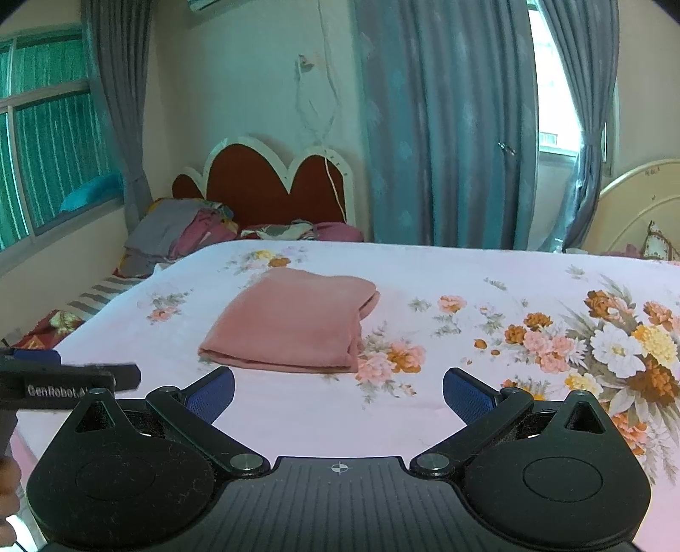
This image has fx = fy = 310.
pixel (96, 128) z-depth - 5 feet.
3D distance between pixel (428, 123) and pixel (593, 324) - 4 feet.
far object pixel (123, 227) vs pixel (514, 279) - Pixel (123, 227).
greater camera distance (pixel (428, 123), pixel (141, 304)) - Pixel (428, 123).
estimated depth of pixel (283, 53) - 5 feet.
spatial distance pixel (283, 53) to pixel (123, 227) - 5 feet.
